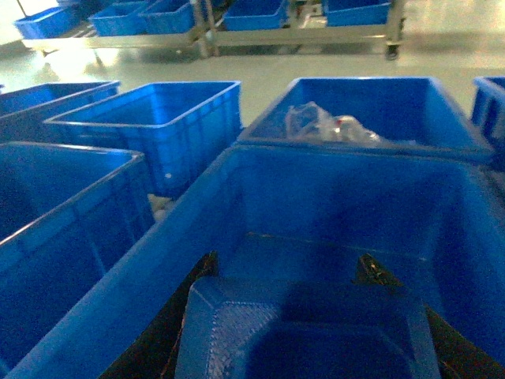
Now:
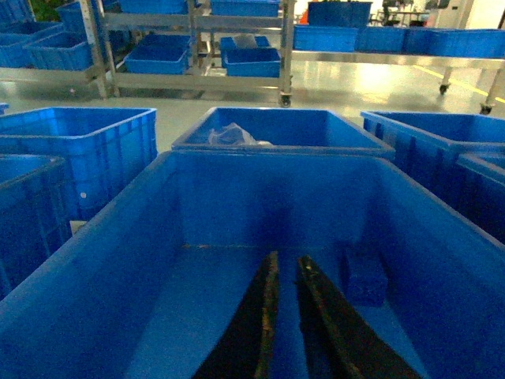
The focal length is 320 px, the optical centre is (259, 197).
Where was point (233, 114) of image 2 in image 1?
[317, 86]
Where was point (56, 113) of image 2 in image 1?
[155, 88]
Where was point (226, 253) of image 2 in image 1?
[285, 247]
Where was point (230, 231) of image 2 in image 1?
[292, 225]
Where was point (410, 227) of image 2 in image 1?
[480, 262]
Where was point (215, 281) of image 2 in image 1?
[270, 276]
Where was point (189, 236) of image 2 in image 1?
[253, 226]
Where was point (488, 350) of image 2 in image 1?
out of view
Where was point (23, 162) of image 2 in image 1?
[114, 156]
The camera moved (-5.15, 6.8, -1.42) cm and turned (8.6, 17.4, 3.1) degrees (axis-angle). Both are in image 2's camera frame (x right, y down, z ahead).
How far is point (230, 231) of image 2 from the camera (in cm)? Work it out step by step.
Same point in image 1: (292, 225)
Lens distortion: small
Corrected for the turn = (292, 225) rotated by (-8.6, -17.4, -3.1) degrees = (196, 276)
Parallax in y = 276 − 231 = 45 px
Pixels from centre = 276 − 197 = 79 px
Depth = (focal length × move down − pixels from centre × move ahead) ÷ parallax = (320 × 6.8 − 79 × (-1.42)) ÷ 45 = (2176 − (-112.18)) ÷ 45 = 2288.18 ÷ 45 = 50.8 cm
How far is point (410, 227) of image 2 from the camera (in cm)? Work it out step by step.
Same point in image 1: (480, 262)
Lens distortion: small
Corrected for the turn = (480, 262) rotated by (-8.6, -17.4, -3.1) degrees = (367, 292)
Parallax in y = 292 − 227 = 65 px
Pixels from centre = 292 − 197 = 95 px
Depth = (focal length × move down − pixels from centre × move ahead) ÷ parallax = (320 × 6.8 − 95 × (-1.42)) ÷ 65 = (2176 − (-134.9)) ÷ 65 = 2310.9 ÷ 65 = 35.6 cm
